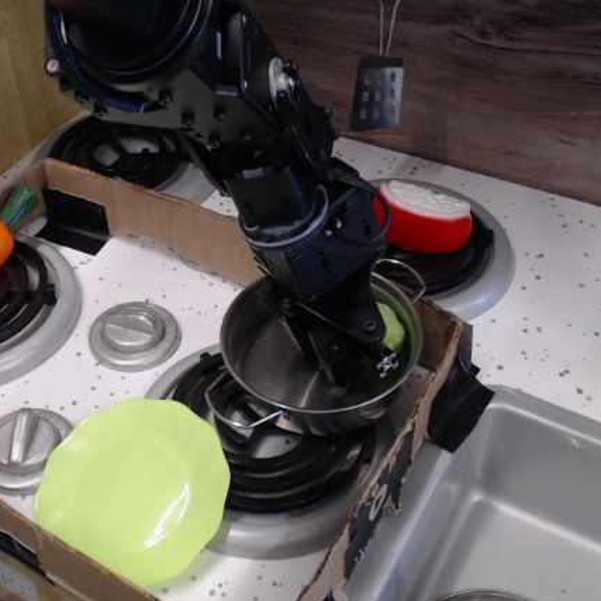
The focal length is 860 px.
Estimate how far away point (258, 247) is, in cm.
35.9
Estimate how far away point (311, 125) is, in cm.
33.4
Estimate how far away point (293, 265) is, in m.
0.37
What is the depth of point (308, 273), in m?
0.38
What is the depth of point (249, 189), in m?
0.34
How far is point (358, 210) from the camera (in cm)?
36.7
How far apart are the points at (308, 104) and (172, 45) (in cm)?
10.4
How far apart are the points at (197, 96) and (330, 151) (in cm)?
9.8
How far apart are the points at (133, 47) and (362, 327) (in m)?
0.17
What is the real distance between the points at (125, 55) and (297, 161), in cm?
11.7
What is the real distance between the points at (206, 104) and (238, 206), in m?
0.08
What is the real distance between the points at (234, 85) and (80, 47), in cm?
5.7
